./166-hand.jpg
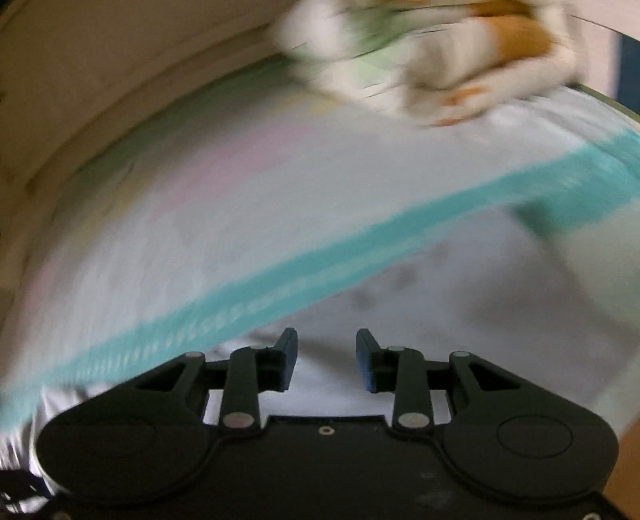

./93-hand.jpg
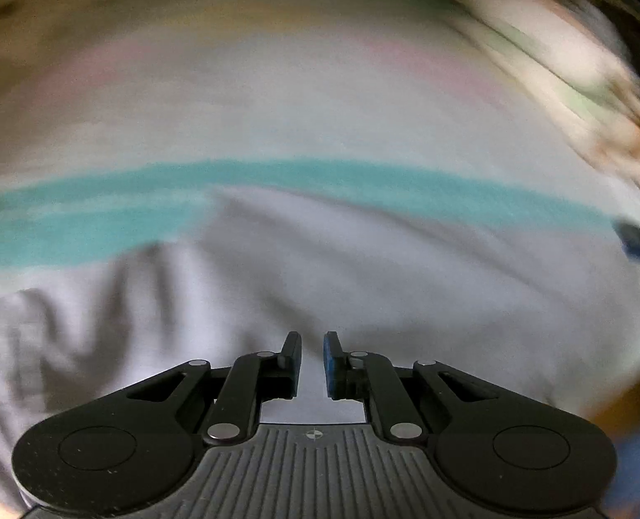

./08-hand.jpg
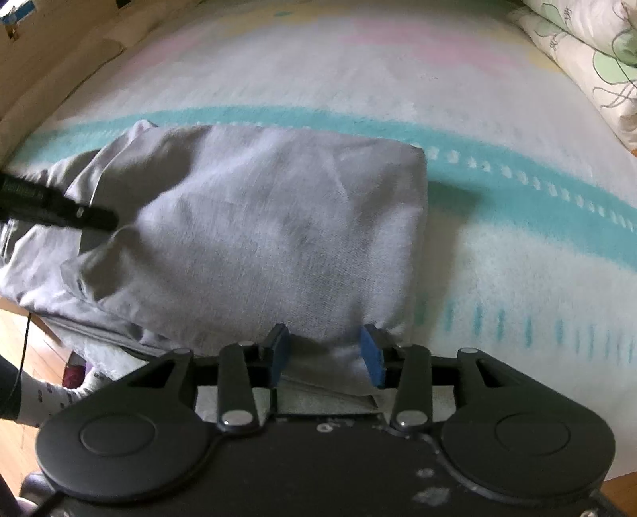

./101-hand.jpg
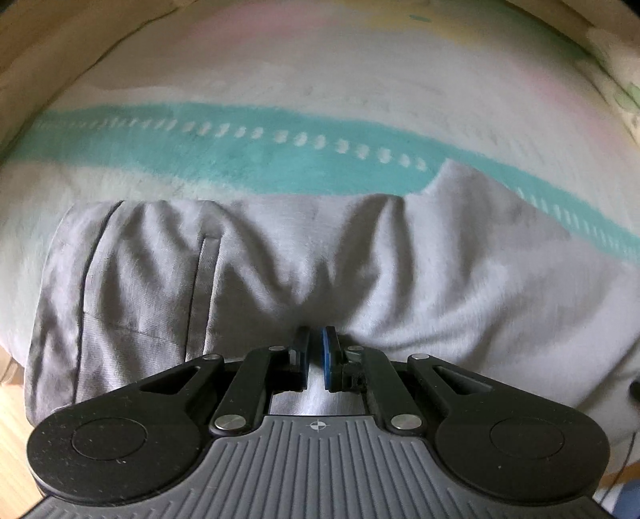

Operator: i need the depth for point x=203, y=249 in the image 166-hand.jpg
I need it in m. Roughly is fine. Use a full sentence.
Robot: The range from the camera to point x=203, y=249 in the image 166-hand.jpg is 0.43 m.
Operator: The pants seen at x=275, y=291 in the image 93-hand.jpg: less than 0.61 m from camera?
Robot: Yes
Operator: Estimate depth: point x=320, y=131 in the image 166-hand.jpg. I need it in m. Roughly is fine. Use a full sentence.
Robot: From where the picture was taken, point x=320, y=131 in the image 166-hand.jpg is about 0.57 m away.
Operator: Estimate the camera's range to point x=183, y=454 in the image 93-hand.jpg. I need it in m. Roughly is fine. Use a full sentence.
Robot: The scene depth at point x=183, y=454 in the image 93-hand.jpg is 0.05 m.
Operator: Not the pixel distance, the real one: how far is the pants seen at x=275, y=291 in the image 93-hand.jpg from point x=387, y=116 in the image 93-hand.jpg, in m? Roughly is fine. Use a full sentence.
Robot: The 3D distance between the pants seen at x=275, y=291 in the image 93-hand.jpg and point x=387, y=116 in the image 93-hand.jpg comes to 0.32 m.
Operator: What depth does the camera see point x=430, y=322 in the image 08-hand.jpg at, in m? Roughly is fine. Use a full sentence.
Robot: The distance from the camera to point x=430, y=322 in the image 08-hand.jpg comes out to 0.22 m.
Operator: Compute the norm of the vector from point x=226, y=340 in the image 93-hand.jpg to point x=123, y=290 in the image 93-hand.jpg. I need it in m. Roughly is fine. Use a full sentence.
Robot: The real-world distance between point x=226, y=340 in the image 93-hand.jpg and point x=123, y=290 in the image 93-hand.jpg is approximately 0.10 m.
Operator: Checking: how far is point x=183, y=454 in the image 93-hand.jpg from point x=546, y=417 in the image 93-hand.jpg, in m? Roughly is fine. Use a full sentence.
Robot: The straight-line distance between point x=183, y=454 in the image 93-hand.jpg and point x=546, y=417 in the image 93-hand.jpg is 0.08 m.
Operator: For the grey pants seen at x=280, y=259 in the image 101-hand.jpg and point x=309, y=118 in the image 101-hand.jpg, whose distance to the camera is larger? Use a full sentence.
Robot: As for the grey pants seen at x=280, y=259 in the image 101-hand.jpg and point x=309, y=118 in the image 101-hand.jpg, the farther away is point x=309, y=118 in the image 101-hand.jpg.
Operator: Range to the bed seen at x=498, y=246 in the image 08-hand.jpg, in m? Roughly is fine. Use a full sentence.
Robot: The distance from the camera to the bed seen at x=498, y=246 in the image 08-hand.jpg is 0.24 m.
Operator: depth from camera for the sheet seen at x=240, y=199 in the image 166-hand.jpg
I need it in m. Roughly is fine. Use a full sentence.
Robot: The camera is separated from the sheet seen at x=240, y=199 in the image 166-hand.jpg by 0.48 m.
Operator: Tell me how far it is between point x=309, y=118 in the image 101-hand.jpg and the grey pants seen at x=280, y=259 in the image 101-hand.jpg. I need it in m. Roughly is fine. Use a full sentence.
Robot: As the crow flies, point x=309, y=118 in the image 101-hand.jpg to the grey pants seen at x=280, y=259 in the image 101-hand.jpg is 0.20 m.
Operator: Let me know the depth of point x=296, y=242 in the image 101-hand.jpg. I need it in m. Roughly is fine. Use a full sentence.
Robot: The distance between the lens and point x=296, y=242 in the image 101-hand.jpg is 0.18 m.
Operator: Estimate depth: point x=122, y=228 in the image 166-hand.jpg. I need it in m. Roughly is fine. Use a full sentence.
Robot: The distance from the camera to point x=122, y=228 in the image 166-hand.jpg comes out to 0.57 m.
